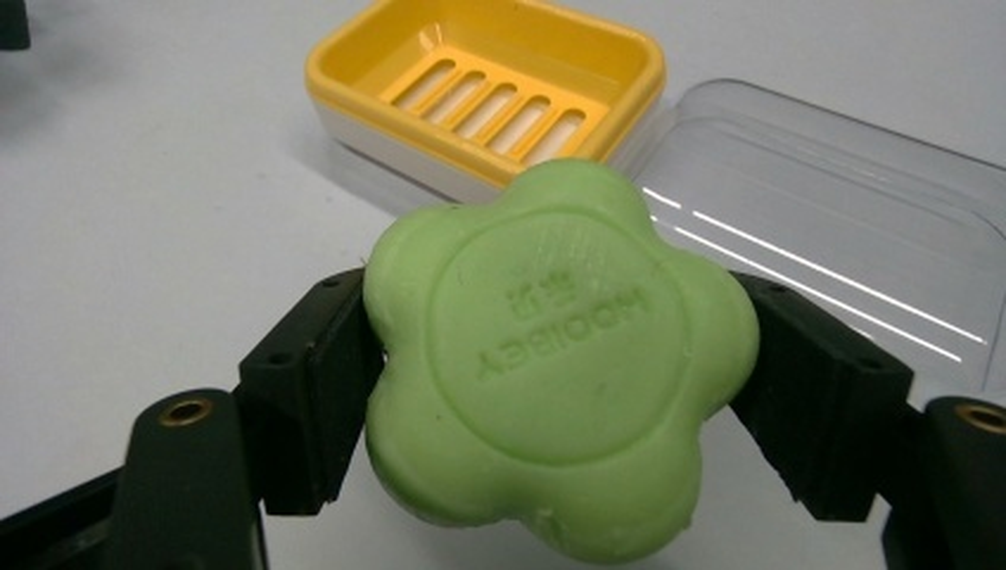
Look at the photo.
(1) How wide is the green flower-shaped soap, for grasping purposes?
Solution: ~5.6 centimeters
(2) i need the depth for the green flower-shaped soap
Solution: ~6.9 centimeters
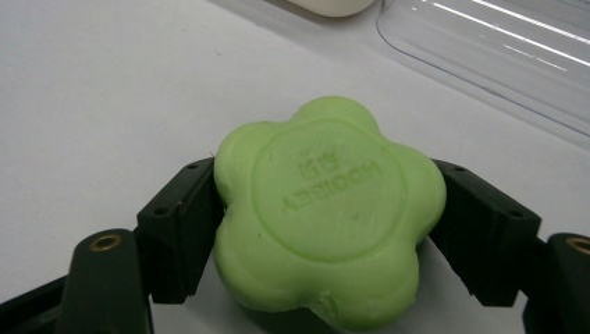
(3) i need the depth for the green flower-shaped soap
Solution: ~6.8 centimeters
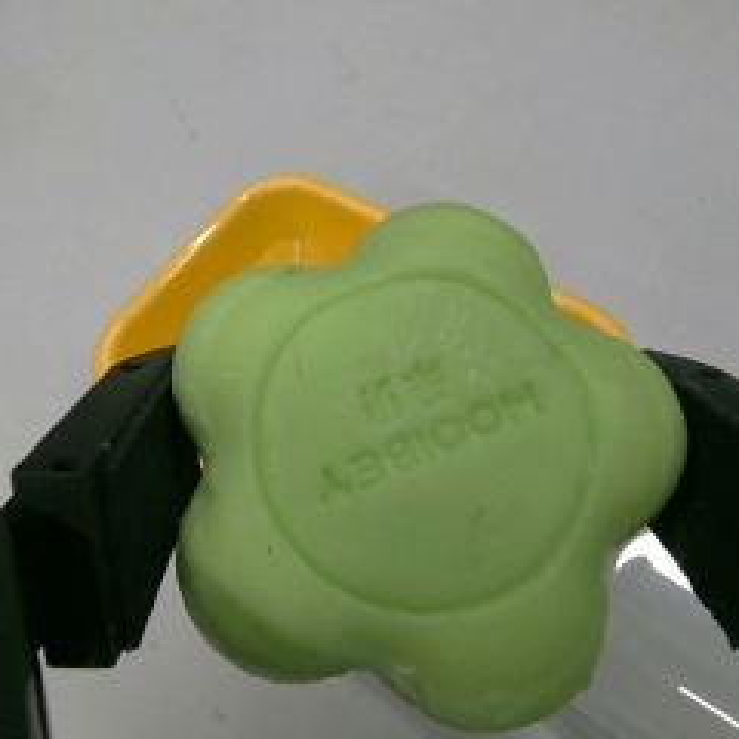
(4) i need the depth for the green flower-shaped soap
Solution: ~6.9 centimeters
